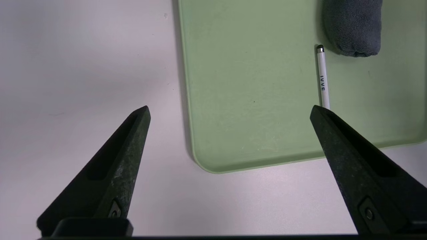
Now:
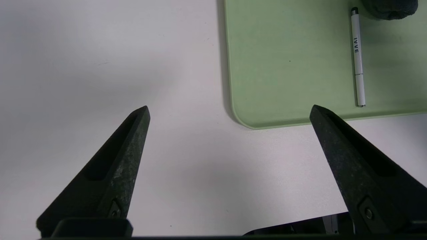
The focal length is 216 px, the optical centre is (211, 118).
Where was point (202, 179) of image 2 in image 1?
[162, 223]
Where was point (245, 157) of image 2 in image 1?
[207, 199]
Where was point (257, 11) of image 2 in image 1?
[218, 52]
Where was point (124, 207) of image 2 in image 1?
on the gripper
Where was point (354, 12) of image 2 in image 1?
[320, 50]
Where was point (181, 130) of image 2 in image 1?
[140, 175]
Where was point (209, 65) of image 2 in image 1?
[168, 108]
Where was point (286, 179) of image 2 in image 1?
[251, 220]
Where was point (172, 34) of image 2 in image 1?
[129, 78]
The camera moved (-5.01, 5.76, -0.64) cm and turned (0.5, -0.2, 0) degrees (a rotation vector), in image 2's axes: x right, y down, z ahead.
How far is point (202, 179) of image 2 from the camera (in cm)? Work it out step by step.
In image 1: (162, 223)
Lens distortion: small
With the camera's turn undone = (162, 223) rotated by (-0.5, 0.2, 0) degrees = (163, 225)
Disparity in y = 225 − 179 = 46 px
Pixels from centre = 225 − 118 = 107 px
Depth = (focal length × move down − pixels from centre × move ahead) / disparity = (216 × 5.76 − 107 × (-0.64)) / 46 = (1244.16 − (-68.48)) / 46 = 1312.64 / 46 = 28.5 cm
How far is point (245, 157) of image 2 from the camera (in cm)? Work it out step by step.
In image 1: (207, 199)
Lens distortion: small
With the camera's turn undone = (207, 199) rotated by (-0.5, 0.2, 0) degrees = (208, 201)
Disparity in y = 201 − 157 = 44 px
Pixels from centre = 201 − 118 = 83 px
Depth = (focal length × move down − pixels from centre × move ahead) / disparity = (216 × 5.76 − 83 × (-0.64)) / 44 = (1244.16 − (-53.12)) / 44 = 1297.28 / 44 = 29.5 cm
